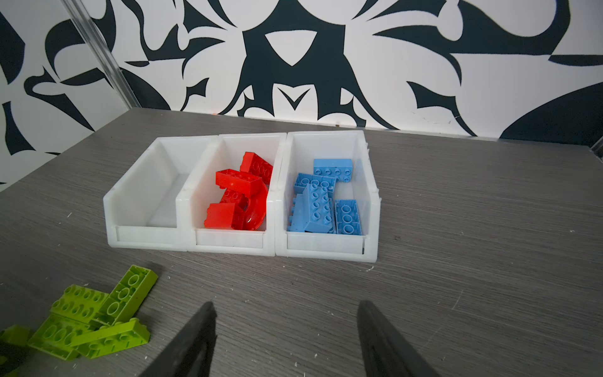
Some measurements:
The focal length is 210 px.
**If the gripper slid straight sideways into the lime green lego at (122, 303), which side of the lime green lego at (122, 303), as the camera sees it, would not take the hit, right or left?**
Left

**Which direction in the camera image, right or left, would you advise sending the gripper so it ends up farther from the green brick at (51, 339)?**
Right

**In the camera image, if the gripper moves a little to the left, is it moving away from or toward the green brick at (51, 339)?**
Toward

